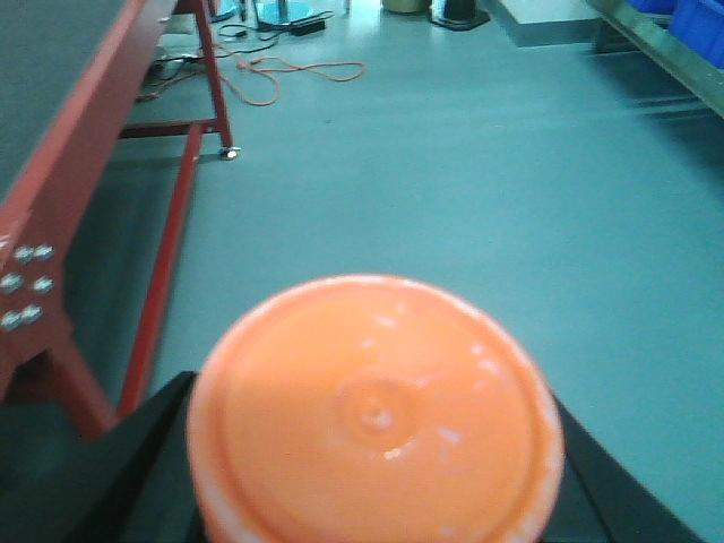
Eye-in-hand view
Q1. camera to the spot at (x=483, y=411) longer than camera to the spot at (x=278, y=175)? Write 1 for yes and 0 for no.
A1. 0

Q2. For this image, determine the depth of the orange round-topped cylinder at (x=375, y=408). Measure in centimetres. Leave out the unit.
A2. 9.3

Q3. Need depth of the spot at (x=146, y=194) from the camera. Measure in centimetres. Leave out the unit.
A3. 201.2

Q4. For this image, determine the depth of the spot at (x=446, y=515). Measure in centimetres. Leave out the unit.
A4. 8.1

